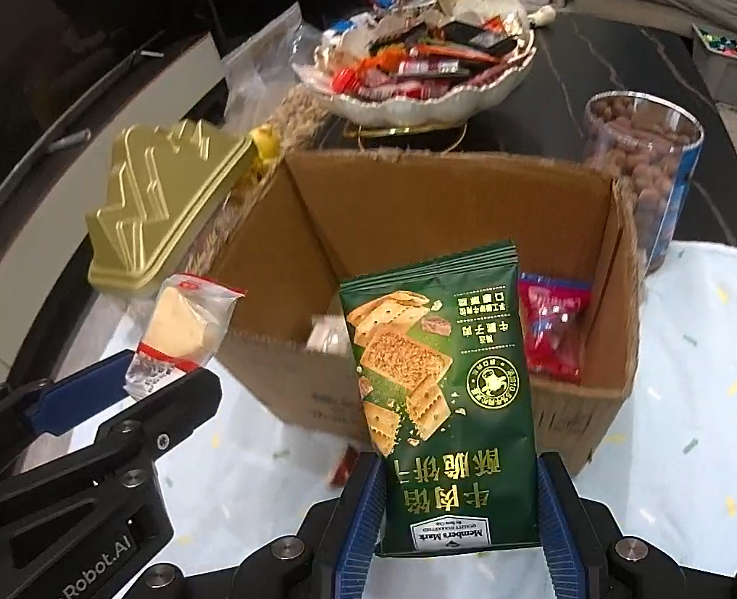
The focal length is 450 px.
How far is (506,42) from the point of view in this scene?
0.424 metres

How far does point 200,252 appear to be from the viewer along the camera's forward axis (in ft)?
1.337

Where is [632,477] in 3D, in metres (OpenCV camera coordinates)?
(0.180, 0.123, 0.253)

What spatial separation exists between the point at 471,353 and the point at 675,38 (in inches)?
39.10

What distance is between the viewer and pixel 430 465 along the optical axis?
107 millimetres

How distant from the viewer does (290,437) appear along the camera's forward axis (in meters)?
0.345

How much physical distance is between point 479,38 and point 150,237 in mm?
414

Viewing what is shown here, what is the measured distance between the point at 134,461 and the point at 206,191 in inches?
13.77

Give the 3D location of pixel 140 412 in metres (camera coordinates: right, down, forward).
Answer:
(-0.071, 0.032, 0.122)

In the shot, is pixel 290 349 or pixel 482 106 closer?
pixel 290 349

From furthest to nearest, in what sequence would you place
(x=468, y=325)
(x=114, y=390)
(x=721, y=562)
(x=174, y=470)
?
(x=174, y=470) > (x=721, y=562) > (x=114, y=390) > (x=468, y=325)

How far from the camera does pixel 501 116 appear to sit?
0.545 metres

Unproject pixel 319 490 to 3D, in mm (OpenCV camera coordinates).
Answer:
(-41, 140, 312)

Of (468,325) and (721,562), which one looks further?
(721,562)

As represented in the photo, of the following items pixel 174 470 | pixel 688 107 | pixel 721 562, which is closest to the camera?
pixel 721 562

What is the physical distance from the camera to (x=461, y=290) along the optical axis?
4.68 inches

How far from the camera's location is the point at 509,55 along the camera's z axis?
0.429m

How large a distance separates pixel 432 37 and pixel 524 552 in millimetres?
567

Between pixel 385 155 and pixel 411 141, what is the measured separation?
0.933ft

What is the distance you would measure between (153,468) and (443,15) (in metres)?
0.653

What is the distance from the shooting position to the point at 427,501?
10.5 cm

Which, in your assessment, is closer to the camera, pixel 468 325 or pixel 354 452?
pixel 468 325

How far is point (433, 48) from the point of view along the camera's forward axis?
44.0 centimetres
